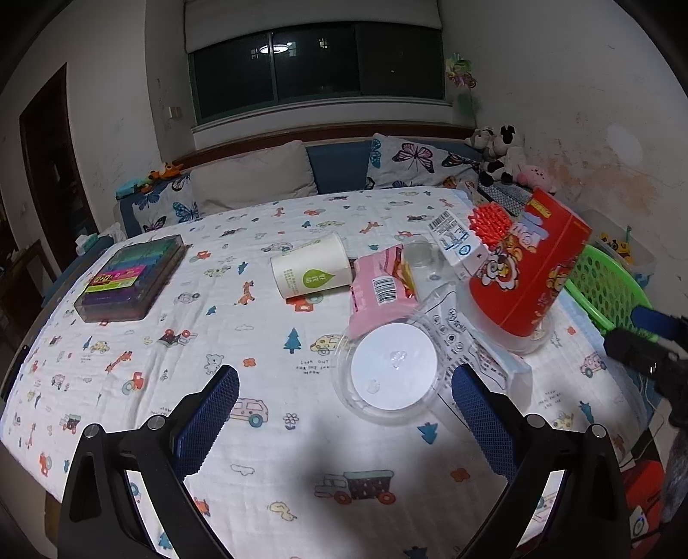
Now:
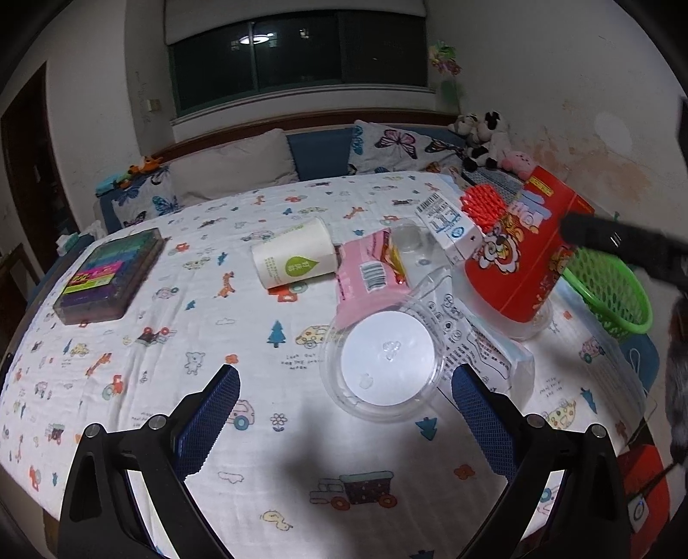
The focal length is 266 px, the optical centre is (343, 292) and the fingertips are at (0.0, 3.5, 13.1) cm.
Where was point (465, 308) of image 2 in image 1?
[467, 322]
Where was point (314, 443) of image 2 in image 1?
[322, 442]
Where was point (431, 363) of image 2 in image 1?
[433, 372]
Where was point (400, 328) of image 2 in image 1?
[407, 339]
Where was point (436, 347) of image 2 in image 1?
[439, 357]
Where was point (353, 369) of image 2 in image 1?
[362, 375]
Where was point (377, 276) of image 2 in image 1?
[388, 290]
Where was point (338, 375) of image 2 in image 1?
[348, 380]
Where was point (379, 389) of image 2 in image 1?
[385, 395]
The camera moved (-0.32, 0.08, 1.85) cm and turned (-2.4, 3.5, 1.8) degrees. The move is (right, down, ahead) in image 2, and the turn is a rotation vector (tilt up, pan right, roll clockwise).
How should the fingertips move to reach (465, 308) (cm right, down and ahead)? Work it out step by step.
In image 1: (467, 322)
Lens distortion: too large to triangulate
Depth by eye ≈ 18.3 cm
Right of the camera ≈ 9.1 cm
Down from the camera ≈ 1.2 cm
From the fingertips = (right, down, depth) - fingertips = (9.1, 1.2, 18.3) - (0.0, 3.5, 13.1) = (9.1, -2.3, 5.2) cm
Would closing now pinch that exact spot? no
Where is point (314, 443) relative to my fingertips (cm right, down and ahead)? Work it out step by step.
In image 1: (322, 442)
Lens distortion: large, but it mostly cancels out here
With the camera's turn undone = (322, 442) rotated by (2.4, -3.5, -1.8) degrees = (311, 429)
Shift in y = 429 - 443 = -14 px
Pixels from centre = 429 - 292 = 137 px
Depth = (focal length × move down - pixels from centre × move ahead) / shift = (266 × 0.08 - 137 × 1.85) / (-14) = (21.28 - 253.45) / (-14) = -232.17 / (-14) = 16.6 cm
Right of the camera ≈ -2.0 cm
Down from the camera ≈ 10.7 cm
From the fingertips = (right, down, depth) - fingertips = (-2.0, 10.7, 16.6) - (0.0, 3.5, 13.1) = (-2.0, 7.2, 3.5) cm
Would closing now pinch that exact spot? no
